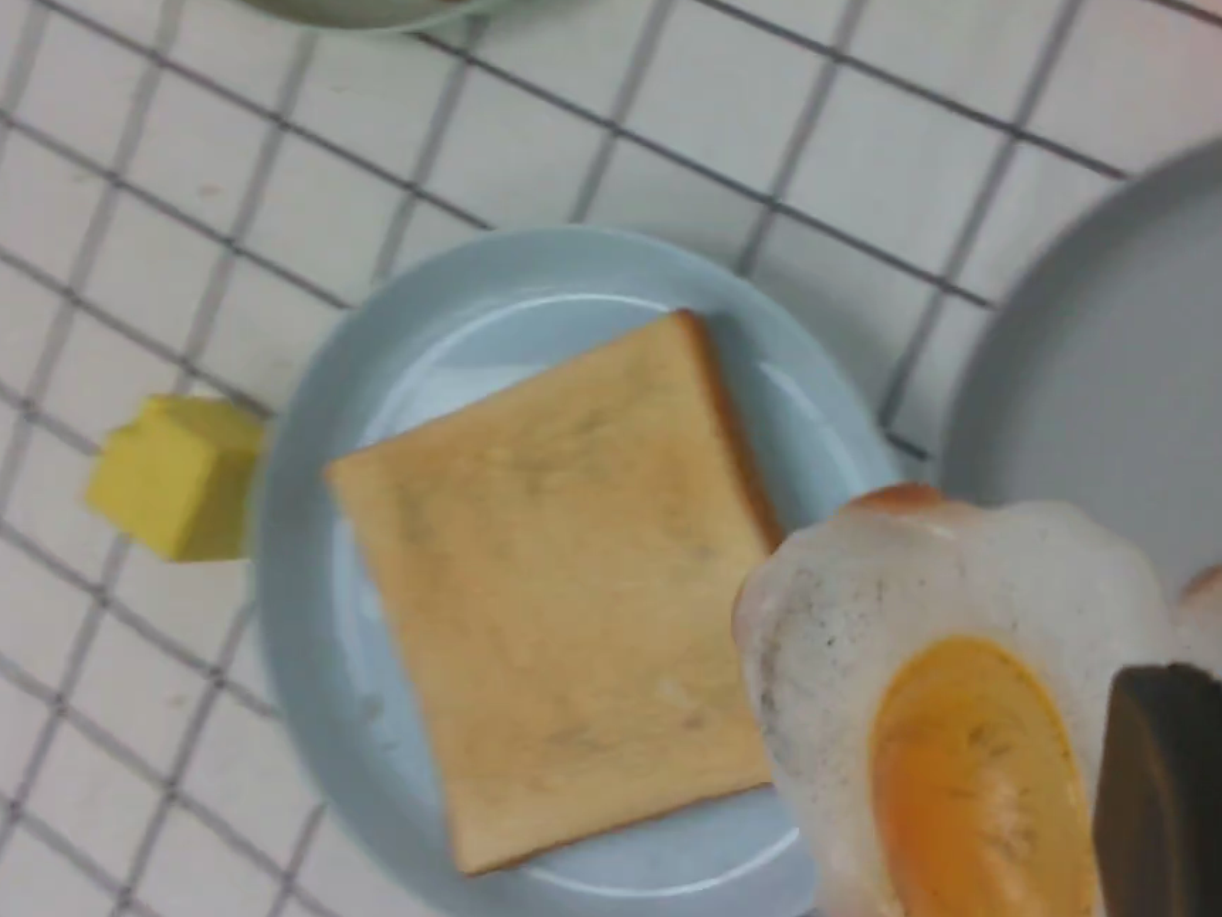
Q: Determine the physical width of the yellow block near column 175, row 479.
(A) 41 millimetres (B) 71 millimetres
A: (A)
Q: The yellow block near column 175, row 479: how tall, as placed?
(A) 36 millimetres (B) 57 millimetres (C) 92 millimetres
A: (A)
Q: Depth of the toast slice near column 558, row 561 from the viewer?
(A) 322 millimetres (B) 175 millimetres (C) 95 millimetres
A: (A)
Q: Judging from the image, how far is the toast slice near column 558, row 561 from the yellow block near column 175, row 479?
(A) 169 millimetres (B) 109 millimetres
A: (B)
